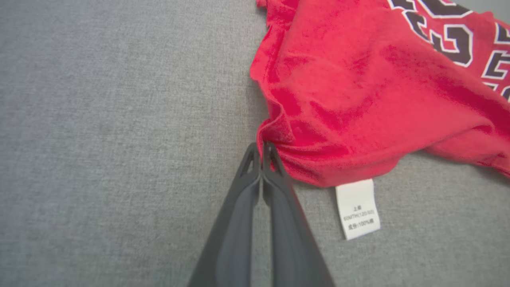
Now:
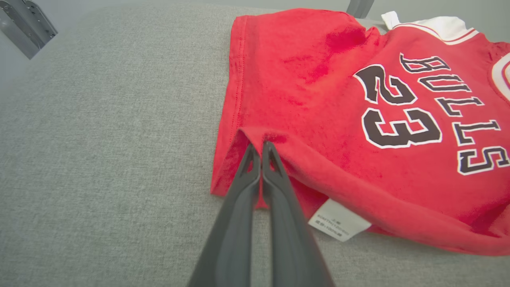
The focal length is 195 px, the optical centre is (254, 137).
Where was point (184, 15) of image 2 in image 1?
out of view
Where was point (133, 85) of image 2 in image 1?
[118, 10]
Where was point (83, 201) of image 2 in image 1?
[55, 121]
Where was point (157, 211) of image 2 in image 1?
[148, 133]
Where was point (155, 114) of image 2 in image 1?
[144, 39]
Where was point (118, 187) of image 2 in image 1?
[100, 107]
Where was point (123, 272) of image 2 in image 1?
[105, 197]
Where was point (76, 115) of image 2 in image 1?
[49, 37]
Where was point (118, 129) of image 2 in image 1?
[99, 51]
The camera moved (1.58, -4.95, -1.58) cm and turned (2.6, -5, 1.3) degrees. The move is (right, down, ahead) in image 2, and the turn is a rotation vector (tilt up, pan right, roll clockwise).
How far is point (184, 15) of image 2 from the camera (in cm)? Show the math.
Match in image 1: out of view, so can't triangulate
Depth by eye: about 28.3 cm
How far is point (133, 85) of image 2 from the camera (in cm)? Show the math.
Match in image 1: (118, 10)
Lens distortion: too large to triangulate
Depth by eye: about 20.1 cm
